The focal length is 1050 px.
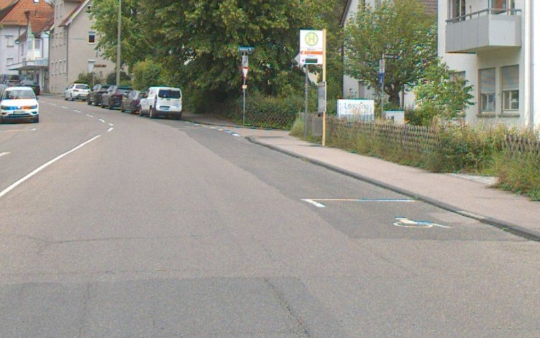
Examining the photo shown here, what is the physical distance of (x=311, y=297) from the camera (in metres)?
8.29

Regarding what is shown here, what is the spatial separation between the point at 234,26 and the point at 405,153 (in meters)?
35.6

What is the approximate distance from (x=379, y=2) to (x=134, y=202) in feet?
152

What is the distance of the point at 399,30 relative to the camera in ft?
195

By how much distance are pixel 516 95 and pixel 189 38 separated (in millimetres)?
28021

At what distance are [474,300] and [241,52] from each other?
51.3 m

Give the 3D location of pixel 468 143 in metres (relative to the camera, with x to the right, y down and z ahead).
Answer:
(4.10, -0.49, 21.67)

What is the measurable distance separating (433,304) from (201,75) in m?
54.2

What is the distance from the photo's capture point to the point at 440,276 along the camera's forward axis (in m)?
9.44

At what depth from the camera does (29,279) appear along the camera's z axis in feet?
30.3

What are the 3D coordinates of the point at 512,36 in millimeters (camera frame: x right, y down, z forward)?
(7735, -4003, 33218)

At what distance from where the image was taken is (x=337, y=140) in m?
32.6

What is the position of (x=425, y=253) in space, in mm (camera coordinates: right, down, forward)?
(1605, 830, 10916)

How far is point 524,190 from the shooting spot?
17107 millimetres

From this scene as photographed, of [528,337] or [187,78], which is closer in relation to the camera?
[528,337]

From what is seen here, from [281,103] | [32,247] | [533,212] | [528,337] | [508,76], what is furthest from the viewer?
[281,103]

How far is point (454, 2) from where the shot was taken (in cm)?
4066

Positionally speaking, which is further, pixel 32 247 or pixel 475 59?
pixel 475 59

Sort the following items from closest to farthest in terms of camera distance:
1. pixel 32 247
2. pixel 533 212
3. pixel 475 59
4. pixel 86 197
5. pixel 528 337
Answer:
pixel 528 337
pixel 32 247
pixel 533 212
pixel 86 197
pixel 475 59

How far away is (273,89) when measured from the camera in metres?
63.4

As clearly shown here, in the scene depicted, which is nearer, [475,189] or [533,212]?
[533,212]

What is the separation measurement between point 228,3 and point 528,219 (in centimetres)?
4633

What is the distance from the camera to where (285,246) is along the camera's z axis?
1110cm
